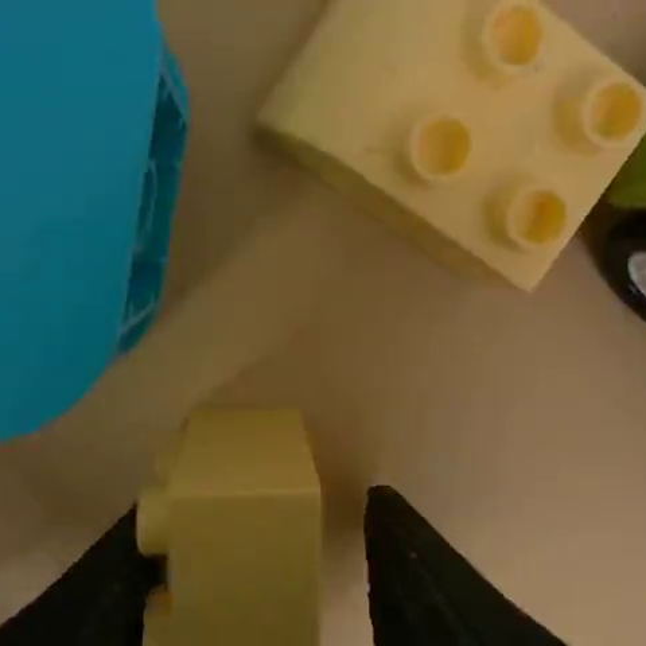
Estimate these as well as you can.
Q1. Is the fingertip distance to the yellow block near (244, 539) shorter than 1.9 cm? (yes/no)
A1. No.

